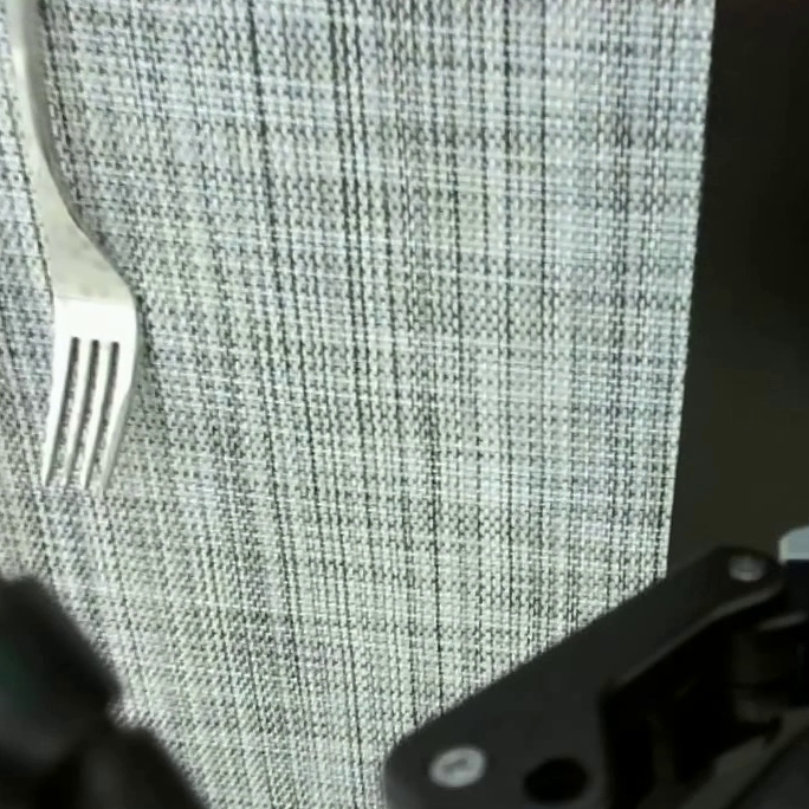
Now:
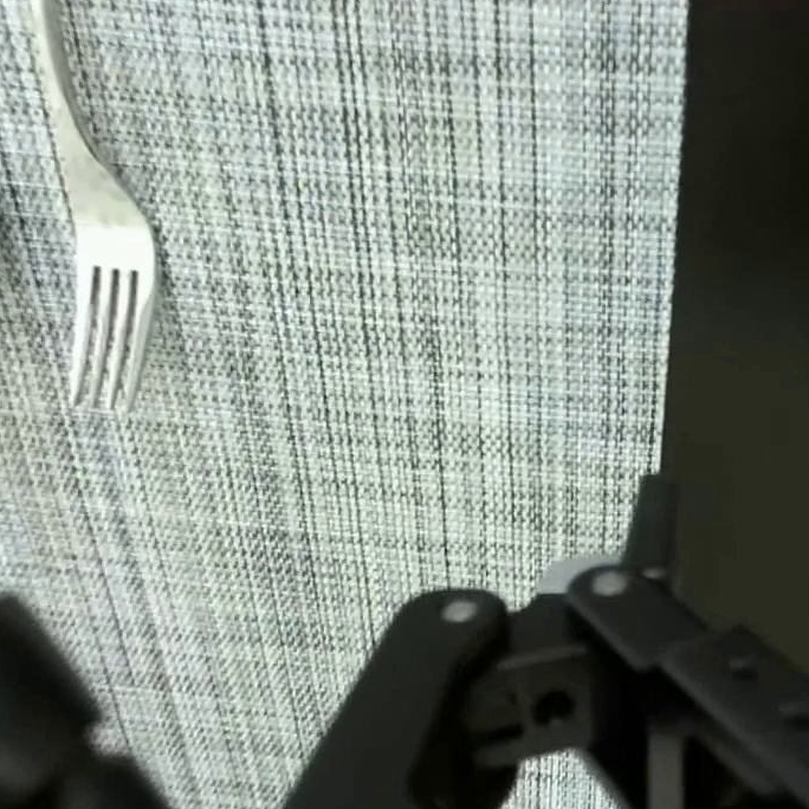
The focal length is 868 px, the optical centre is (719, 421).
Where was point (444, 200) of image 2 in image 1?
[446, 274]
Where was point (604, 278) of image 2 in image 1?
[614, 357]
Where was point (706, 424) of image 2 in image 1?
[718, 508]
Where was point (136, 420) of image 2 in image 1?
[112, 496]
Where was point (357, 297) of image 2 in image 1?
[352, 372]
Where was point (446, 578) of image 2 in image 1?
[437, 665]
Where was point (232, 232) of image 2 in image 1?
[221, 304]
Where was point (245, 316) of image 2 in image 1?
[232, 390]
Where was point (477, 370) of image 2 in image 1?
[476, 450]
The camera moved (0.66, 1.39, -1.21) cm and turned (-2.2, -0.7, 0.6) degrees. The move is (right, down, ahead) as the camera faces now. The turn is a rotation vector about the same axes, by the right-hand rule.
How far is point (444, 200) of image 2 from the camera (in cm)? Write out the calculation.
Match in image 1: (446, 274)
Lens distortion: small
Corrected for the turn = (446, 274) rotated by (2.2, 0.7, -0.6) degrees = (454, 243)
Parallax in y = 243 - 200 = 43 px
Pixels from centre = 243 - 421 = -178 px
Depth = (focal length × move down - pixels from centre × move ahead) / parallax = (868 × 1.39 - (-178) × (-1.21)) / 43 = (1206.52 - 215.38) / 43 = 991.14 / 43 = 23.0 cm
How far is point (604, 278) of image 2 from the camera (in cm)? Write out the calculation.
Match in image 1: (614, 357)
Lens distortion: small
Corrected for the turn = (614, 357) rotated by (2.2, 0.7, -0.6) degrees = (624, 325)
Parallax in y = 325 - 278 = 47 px
Pixels from centre = 325 - 421 = -96 px
Depth = (focal length × move down - pixels from centre × move ahead) / parallax = (868 × 1.39 - (-96) × (-1.21)) / 47 = (1206.52 - 116.16) / 47 = 1090.36 / 47 = 23.2 cm
